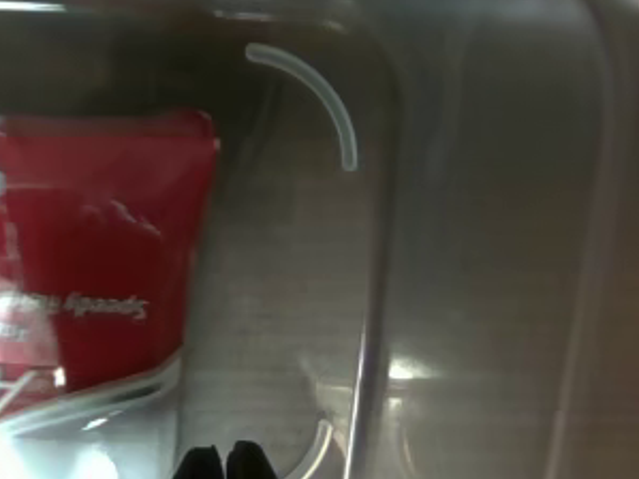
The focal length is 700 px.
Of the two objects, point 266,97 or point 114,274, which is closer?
point 114,274

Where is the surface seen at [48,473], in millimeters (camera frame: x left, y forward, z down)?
(42, 101, 36)

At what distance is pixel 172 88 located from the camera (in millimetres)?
131

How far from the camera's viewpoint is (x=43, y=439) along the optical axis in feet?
0.329

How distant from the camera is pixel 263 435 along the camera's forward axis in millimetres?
151

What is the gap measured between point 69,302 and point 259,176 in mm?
52

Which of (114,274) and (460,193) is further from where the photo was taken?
(460,193)

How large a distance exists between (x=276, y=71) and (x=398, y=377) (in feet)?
0.231

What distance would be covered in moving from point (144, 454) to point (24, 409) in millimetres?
19

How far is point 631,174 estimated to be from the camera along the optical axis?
0.154 metres

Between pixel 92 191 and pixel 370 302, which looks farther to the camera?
pixel 370 302

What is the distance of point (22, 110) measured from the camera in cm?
12.6

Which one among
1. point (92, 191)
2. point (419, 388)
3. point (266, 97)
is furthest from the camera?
point (419, 388)

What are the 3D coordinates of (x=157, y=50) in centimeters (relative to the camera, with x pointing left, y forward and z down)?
(3.1, 12.9, -3.6)

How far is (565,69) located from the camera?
146 millimetres

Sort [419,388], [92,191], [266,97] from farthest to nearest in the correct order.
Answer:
[419,388] → [266,97] → [92,191]

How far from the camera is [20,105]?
0.414 feet

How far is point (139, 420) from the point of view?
10.4 centimetres

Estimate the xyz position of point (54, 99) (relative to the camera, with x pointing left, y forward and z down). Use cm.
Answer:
(5.1, 12.7, -2.7)

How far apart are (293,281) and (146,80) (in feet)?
0.165

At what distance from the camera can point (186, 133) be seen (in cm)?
10.3

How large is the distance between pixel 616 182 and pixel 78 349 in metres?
0.115

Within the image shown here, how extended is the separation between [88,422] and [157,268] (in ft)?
0.085
